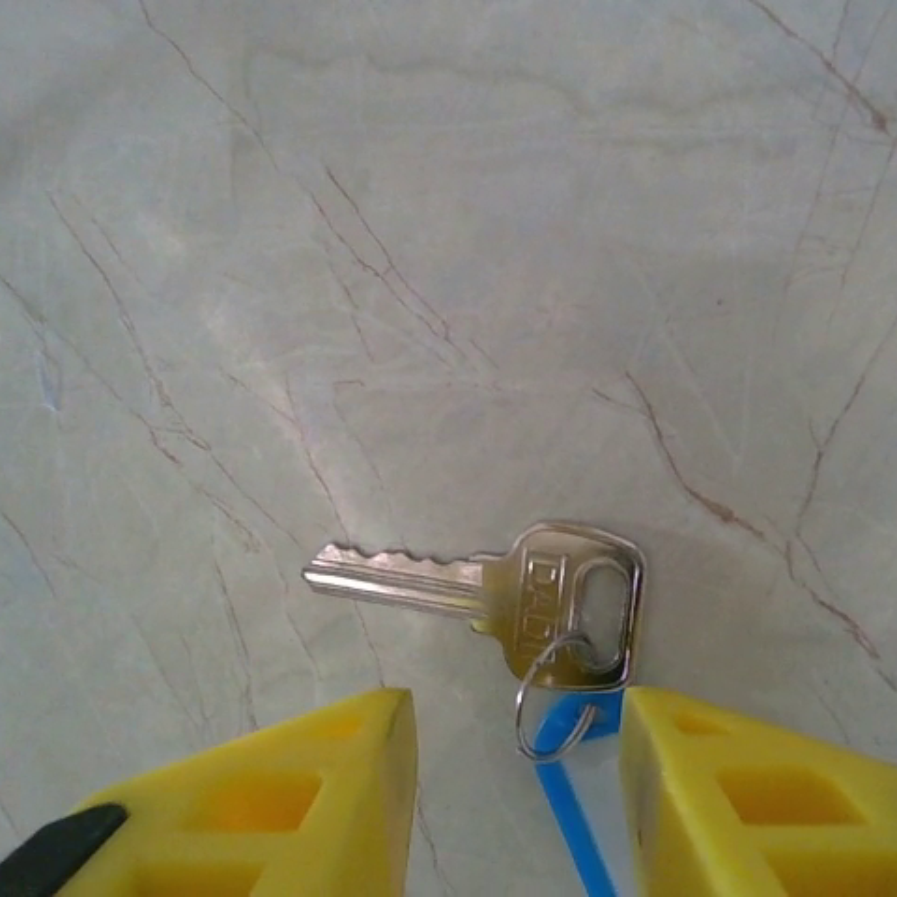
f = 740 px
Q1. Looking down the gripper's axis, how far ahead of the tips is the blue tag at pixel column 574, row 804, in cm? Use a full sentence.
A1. In the gripper's forward direction, the gap from the tips to the blue tag at pixel column 574, row 804 measures 0.9 centimetres.

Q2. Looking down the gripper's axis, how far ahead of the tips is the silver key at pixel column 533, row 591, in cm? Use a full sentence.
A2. In the gripper's forward direction, the gap from the tips to the silver key at pixel column 533, row 591 measures 2.1 centimetres.

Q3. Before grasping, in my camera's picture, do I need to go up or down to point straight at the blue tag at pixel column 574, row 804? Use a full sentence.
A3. To point straight at the blue tag at pixel column 574, row 804, the robot's hand shifts in its camera picture down.

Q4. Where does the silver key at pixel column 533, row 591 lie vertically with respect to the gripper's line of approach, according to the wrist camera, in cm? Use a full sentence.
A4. Measured in the wrist cam image, the silver key at pixel column 533, row 591's vertical distance from the end effector's aim line is 0.6 centimetres up.

